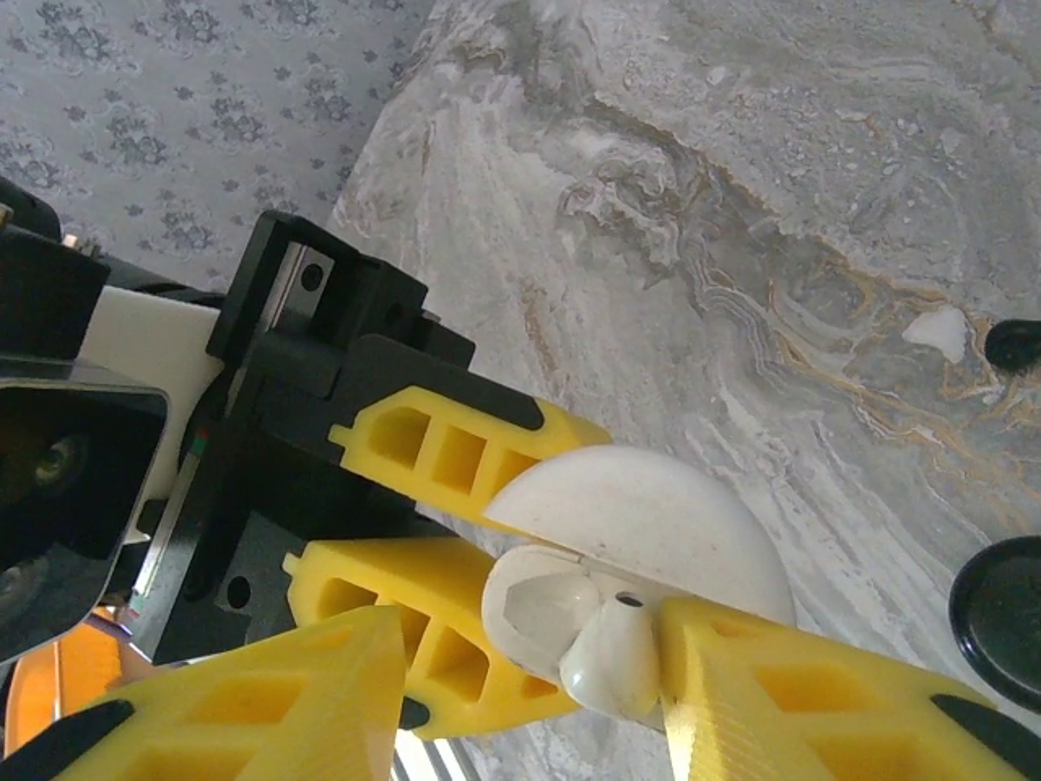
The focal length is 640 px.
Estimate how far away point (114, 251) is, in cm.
58.7
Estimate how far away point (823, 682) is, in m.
0.071
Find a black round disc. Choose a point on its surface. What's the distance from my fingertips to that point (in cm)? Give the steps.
Where the fingertips would meet: pixel (529, 631), depth ~ 9.3 cm
Black round disc: pixel (996, 593), depth ~ 18.3 cm
Ahead = object depth - fingertip depth = 18.3 - 9.3 = 9.0 cm
Right of the fingertips ~ 13.7 cm
Down from the fingertips ~ 2.3 cm
Distance = sqrt(ahead**2 + right**2 + down**2) = sqrt(9.0**2 + 13.7**2 + 2.3**2) = 16.6 cm
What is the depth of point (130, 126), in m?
0.545
